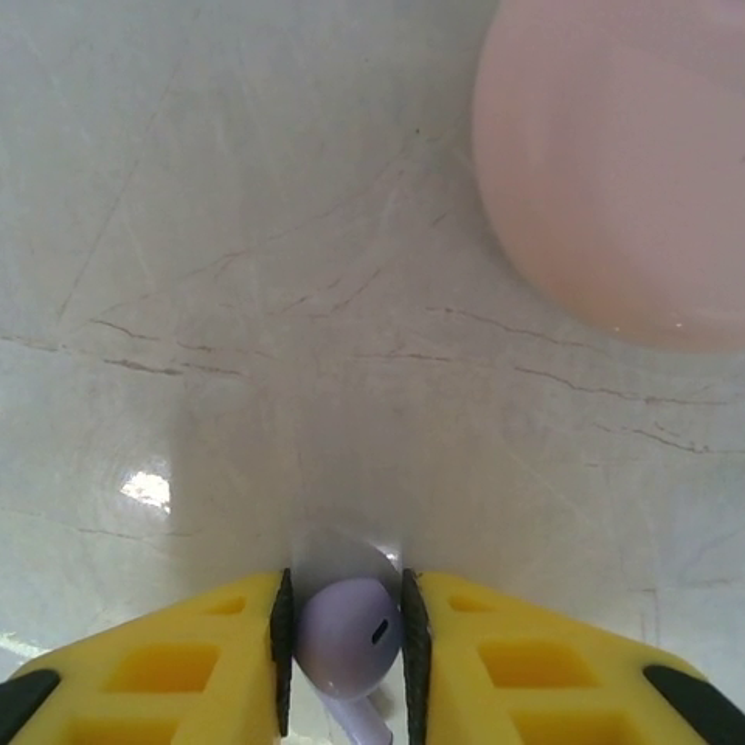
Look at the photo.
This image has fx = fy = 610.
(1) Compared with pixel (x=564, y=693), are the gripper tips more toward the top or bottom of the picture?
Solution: The gripper tips are closer to the top edge than pixel (x=564, y=693).
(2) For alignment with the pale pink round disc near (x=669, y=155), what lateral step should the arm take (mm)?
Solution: I'd say 29 mm right.
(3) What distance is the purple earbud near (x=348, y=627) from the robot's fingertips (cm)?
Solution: About 0.8 cm from the purple earbud near (x=348, y=627).
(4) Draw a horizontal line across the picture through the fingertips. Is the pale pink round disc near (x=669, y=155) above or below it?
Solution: The pale pink round disc near (x=669, y=155) appears above the fingertips in the picture.
